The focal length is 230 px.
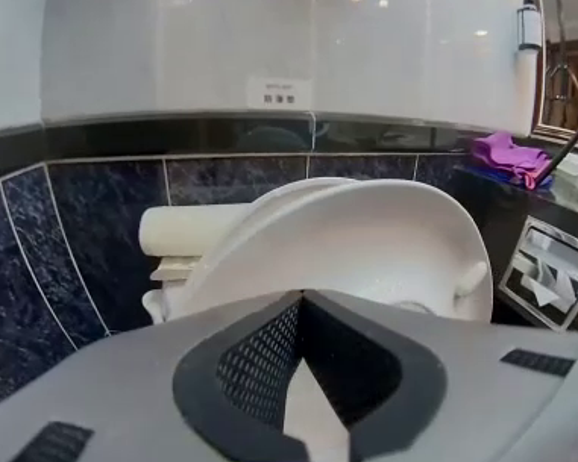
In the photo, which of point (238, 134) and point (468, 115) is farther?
point (468, 115)

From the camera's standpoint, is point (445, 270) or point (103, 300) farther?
point (103, 300)

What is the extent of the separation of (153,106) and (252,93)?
0.150m

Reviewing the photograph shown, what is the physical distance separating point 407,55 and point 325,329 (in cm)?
44.1

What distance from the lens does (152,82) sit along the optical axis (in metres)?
0.257

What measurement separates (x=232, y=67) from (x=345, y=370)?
1.162 ft

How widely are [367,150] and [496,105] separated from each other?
394mm

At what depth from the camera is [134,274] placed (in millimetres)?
410

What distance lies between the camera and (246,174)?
0.353 metres

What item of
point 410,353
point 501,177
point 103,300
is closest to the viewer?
point 410,353

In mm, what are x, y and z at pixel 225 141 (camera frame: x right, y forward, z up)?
(-98, 320, 131)

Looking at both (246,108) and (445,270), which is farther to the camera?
(246,108)

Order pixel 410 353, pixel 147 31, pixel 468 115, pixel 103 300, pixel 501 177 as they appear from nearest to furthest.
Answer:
pixel 410 353 → pixel 147 31 → pixel 501 177 → pixel 468 115 → pixel 103 300

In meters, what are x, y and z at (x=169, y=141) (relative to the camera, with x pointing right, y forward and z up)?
(-0.182, 0.304, 0.127)

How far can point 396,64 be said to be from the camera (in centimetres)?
30.1

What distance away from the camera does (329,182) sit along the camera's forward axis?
0.620 feet

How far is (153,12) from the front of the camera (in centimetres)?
20.3

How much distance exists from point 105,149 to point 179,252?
0.203m

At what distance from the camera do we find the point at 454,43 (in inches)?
11.43

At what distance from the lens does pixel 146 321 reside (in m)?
0.476

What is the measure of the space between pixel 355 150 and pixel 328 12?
234mm

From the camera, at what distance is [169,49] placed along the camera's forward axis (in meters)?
0.237

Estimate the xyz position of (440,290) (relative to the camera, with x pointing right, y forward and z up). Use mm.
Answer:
(117, 163, -51)
